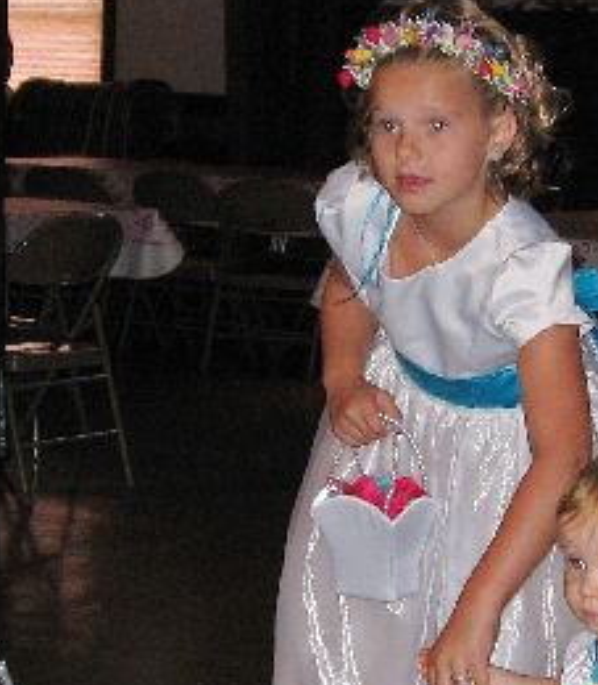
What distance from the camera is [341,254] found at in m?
2.64

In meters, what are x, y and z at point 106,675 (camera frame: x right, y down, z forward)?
(-0.37, 0.64, 4.33)

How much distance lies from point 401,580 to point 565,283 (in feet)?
1.32

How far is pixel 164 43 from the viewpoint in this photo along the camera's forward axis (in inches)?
509

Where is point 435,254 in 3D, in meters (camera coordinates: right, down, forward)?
(0.15, -0.10, 2.52)

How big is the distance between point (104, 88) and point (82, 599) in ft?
23.3

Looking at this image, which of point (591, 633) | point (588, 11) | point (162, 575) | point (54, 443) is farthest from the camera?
point (588, 11)

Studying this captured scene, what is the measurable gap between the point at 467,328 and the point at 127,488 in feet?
13.3

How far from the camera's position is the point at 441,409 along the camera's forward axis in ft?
8.59

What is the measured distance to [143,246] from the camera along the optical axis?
691 cm

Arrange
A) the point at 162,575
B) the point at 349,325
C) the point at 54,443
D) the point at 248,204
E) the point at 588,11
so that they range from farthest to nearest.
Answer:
the point at 588,11, the point at 248,204, the point at 54,443, the point at 162,575, the point at 349,325

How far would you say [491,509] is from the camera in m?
2.58

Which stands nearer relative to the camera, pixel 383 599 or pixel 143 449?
pixel 383 599

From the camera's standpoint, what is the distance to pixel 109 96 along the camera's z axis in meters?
11.8

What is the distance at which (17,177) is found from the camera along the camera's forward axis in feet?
29.1

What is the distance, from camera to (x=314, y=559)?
2.68m

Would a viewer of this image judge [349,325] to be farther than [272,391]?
No

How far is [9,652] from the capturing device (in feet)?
14.7

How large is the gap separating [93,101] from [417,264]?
944cm

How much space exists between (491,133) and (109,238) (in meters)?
3.83

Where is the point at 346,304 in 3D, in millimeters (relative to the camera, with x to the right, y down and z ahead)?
(56, -45, 2686)

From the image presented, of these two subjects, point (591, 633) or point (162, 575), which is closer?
point (591, 633)
